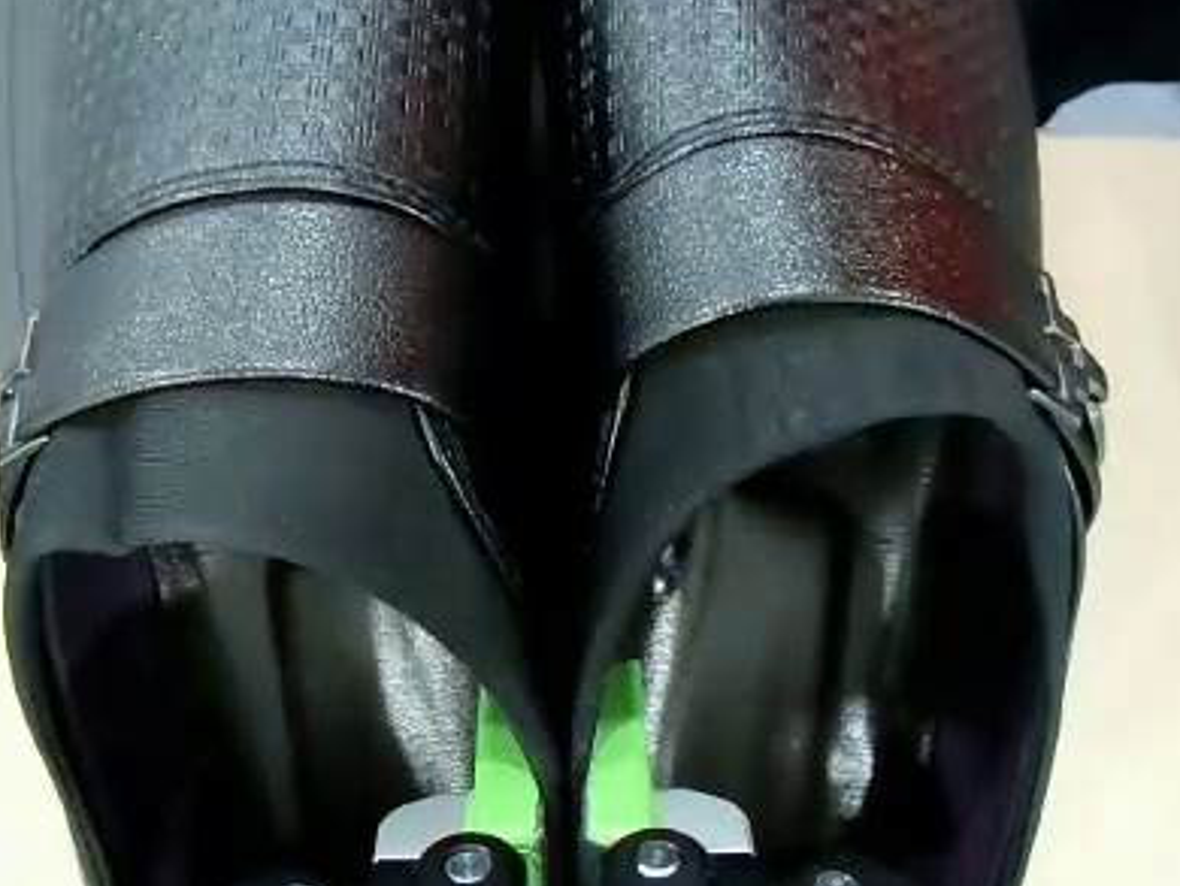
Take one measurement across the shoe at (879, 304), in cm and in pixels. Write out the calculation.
Actual size ≈ 5.8 cm
Endpoints: (584, 318), (1053, 296)
Size in pixels = √((1053 − 584)² + (318 − 296)²) = 470 px
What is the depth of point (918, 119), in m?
0.126
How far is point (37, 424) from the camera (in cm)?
11.3
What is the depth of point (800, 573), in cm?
14.2
